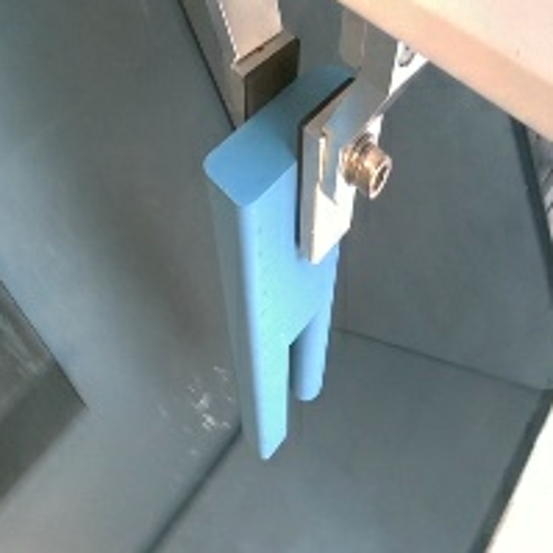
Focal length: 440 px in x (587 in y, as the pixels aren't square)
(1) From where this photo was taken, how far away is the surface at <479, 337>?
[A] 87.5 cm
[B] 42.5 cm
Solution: B
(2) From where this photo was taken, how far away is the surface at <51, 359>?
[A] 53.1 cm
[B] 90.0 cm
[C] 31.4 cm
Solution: C
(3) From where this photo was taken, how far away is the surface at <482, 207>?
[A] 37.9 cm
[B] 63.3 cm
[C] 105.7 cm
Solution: A
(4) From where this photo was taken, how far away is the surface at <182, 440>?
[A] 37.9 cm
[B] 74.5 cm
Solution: A
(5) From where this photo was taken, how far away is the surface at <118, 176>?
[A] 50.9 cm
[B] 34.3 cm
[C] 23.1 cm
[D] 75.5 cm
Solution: B
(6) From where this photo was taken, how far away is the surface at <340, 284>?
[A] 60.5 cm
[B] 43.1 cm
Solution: B
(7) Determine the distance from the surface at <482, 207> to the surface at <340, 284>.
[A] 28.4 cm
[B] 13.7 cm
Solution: B
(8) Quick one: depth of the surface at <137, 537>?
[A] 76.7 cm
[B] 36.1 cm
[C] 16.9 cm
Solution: B
